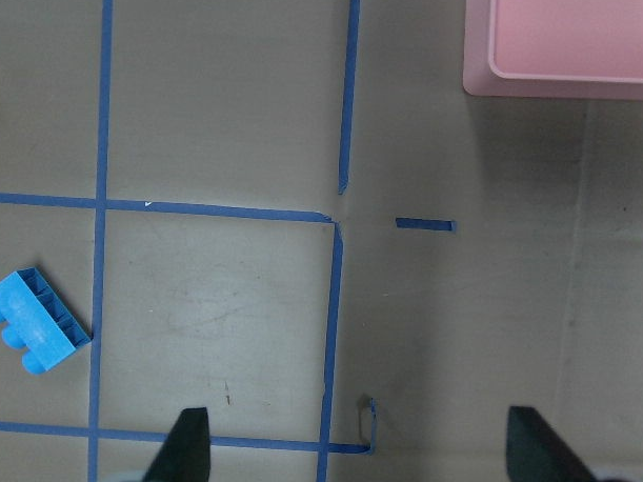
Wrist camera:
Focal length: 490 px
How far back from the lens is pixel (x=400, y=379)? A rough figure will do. Approx. 50 cm.
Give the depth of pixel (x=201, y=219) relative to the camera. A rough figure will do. Approx. 49 cm.
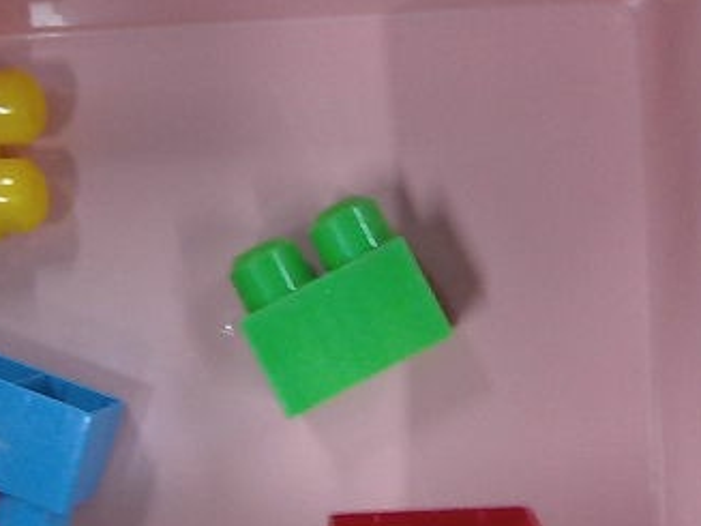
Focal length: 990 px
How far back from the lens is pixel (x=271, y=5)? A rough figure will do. Approx. 35 cm.
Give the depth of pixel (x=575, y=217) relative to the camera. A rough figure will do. Approx. 36 cm.
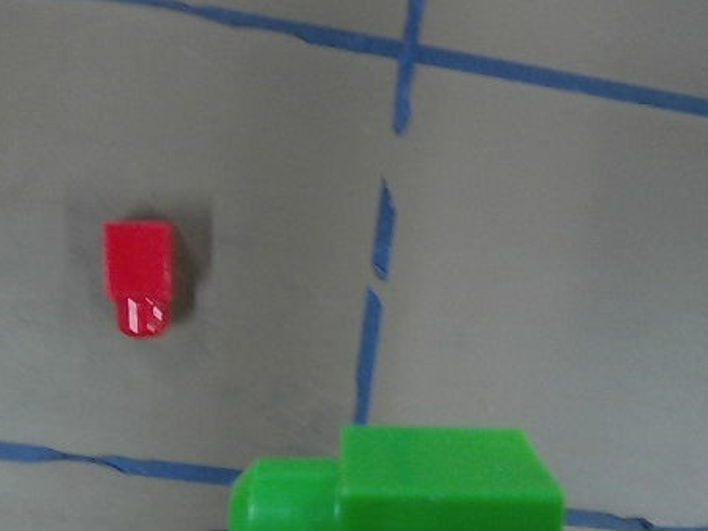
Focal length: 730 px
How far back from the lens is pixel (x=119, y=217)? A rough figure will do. Approx. 38 cm.
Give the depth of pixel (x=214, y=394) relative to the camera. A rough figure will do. Approx. 39 cm.
